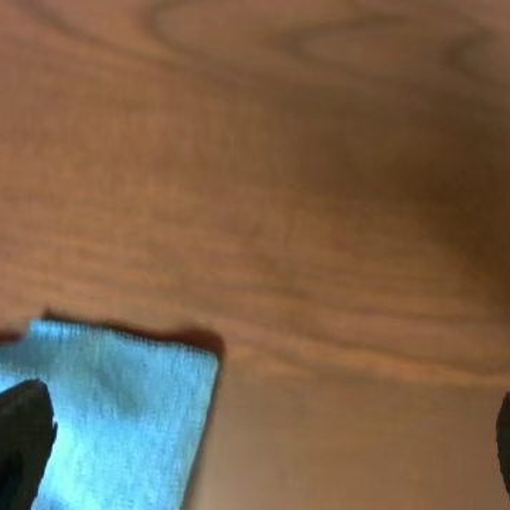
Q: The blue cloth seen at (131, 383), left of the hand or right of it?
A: Left.
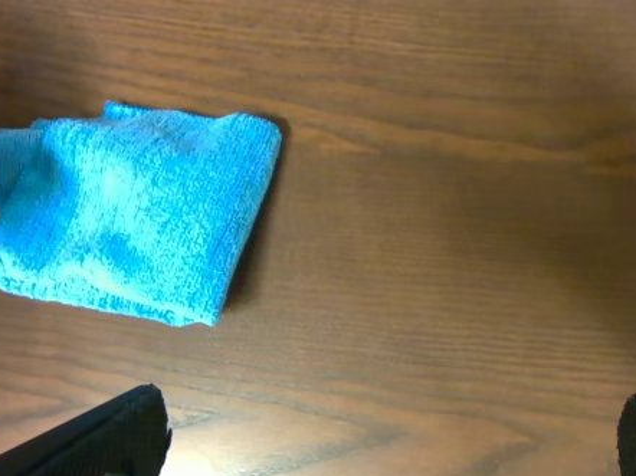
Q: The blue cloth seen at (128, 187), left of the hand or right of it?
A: Left.
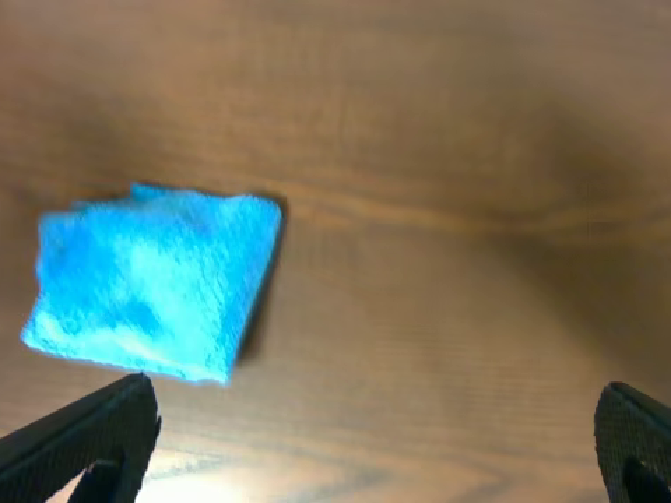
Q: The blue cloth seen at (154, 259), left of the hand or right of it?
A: Left.
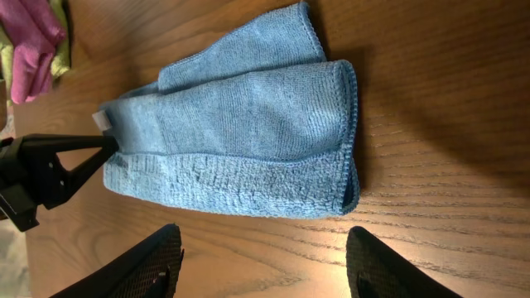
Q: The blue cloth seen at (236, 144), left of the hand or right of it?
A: Left.
